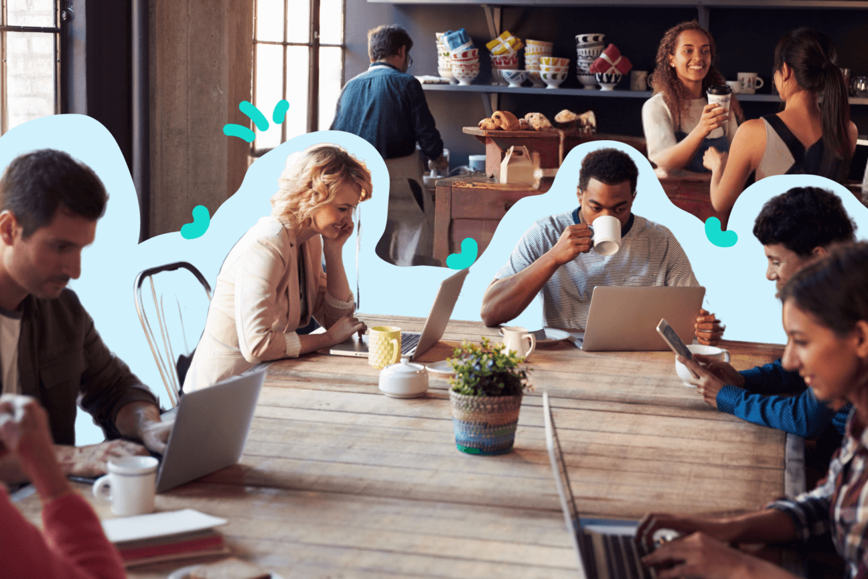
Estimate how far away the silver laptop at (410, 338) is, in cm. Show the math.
Opposite edges: (329, 353), (469, 268)
Physical size ≈ 38.6 cm
Size in pixels = √((469 - 329)² + (353 - 268)²) = 164 px
Focal length ≈ 910 px
Distance from the camera = focal length · physical size / size in pixels = 910 · 38.6 / 164 = 214.2 cm
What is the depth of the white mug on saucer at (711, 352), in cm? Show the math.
Opposite edges: (682, 381), (726, 350)
Physical size ≈ 12.4 cm
Size in pixels = √((726 - 682)² + (381 - 350)²) = 54 px
Distance from the camera = focal length · physical size / size in pixels = 910 · 12.4 / 54 = 209.0 cm
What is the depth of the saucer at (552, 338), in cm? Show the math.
Opposite edges: (535, 342), (570, 334)
Physical size ≈ 9.2 cm
Size in pixels = √((570 - 535)² + (342 - 334)²) = 36 px
Distance from the camera = focal length · physical size / size in pixels = 910 · 9.2 / 36 = 232.6 cm
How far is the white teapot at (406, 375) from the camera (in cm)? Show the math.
Opposite edges: (379, 377), (428, 377)
Physical size ≈ 9.9 cm
Size in pixels = 428 - 379 = 49 px
Distance from the camera = focal length · physical size / size in pixels = 910 · 9.9 / 49 = 183.9 cm
